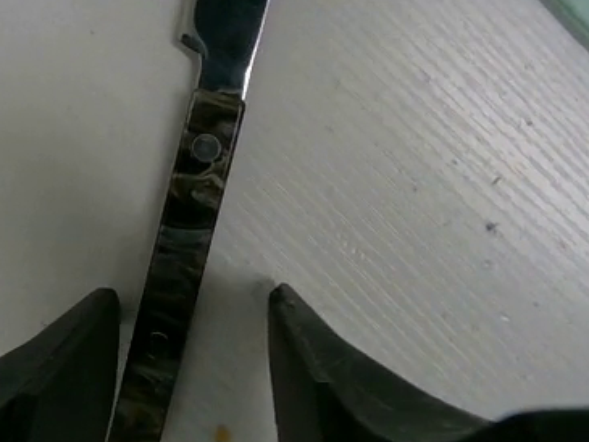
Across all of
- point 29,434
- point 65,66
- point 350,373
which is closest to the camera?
point 29,434

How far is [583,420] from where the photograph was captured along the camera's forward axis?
3.6 cm

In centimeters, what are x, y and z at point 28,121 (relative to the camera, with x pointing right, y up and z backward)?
(-6.1, 2.3, -13.9)

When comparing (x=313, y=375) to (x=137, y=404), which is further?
(x=137, y=404)

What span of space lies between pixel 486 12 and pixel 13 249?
12.1cm

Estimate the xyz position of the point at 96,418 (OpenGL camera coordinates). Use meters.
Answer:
(-0.035, -0.035, -0.110)

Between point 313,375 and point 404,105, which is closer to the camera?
point 313,375

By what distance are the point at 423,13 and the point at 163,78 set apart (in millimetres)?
60

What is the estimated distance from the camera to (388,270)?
15.4 centimetres

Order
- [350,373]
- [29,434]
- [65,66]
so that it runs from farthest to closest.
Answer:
1. [65,66]
2. [350,373]
3. [29,434]

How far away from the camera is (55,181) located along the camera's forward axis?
142mm

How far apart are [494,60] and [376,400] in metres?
0.10

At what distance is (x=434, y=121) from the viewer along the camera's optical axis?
150mm

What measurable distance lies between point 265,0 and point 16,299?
0.09m

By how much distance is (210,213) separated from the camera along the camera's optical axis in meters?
0.14

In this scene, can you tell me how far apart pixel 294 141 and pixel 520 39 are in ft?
0.18

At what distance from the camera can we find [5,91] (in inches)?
5.42

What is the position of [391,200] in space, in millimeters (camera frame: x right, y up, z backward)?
(22, 5, -151)

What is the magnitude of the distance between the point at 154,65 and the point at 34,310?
0.06 metres

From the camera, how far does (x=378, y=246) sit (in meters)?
0.15

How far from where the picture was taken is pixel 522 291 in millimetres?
158

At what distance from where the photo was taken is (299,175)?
0.15m

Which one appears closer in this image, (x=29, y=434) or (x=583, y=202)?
(x=29, y=434)
